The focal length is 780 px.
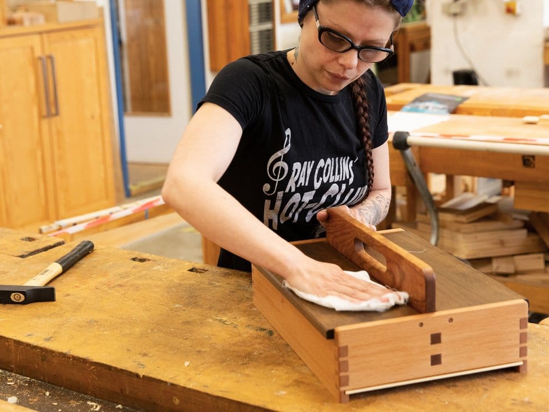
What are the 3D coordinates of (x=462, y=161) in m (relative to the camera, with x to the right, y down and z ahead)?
(0.79, -0.19, 3.25)

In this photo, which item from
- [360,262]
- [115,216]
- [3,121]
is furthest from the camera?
[3,121]

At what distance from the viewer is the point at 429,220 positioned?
3.61m

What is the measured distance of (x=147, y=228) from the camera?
4.64 metres

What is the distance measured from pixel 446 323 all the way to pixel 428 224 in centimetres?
253

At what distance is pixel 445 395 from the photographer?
1134mm

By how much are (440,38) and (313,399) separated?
627 centimetres

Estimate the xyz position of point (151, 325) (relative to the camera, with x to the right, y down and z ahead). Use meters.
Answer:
(-0.22, 0.22, 1.40)

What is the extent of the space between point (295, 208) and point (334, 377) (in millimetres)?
604

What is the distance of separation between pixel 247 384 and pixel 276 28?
5886 millimetres

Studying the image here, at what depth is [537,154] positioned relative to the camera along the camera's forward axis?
2794 mm

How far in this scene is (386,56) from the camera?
1.48m

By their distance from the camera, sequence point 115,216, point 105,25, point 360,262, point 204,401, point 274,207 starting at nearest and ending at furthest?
point 204,401 → point 360,262 → point 274,207 → point 115,216 → point 105,25

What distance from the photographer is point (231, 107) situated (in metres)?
1.44

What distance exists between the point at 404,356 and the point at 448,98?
9.44 feet

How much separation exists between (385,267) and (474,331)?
0.69 ft

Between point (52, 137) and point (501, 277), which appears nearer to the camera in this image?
point (501, 277)

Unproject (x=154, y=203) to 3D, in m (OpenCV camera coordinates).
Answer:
(-0.53, -0.01, 3.40)

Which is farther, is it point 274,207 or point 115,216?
point 115,216

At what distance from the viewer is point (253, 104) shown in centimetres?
151

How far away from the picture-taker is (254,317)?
1.44 m

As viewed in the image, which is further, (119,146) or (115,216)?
(119,146)

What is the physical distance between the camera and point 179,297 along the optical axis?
1544 millimetres
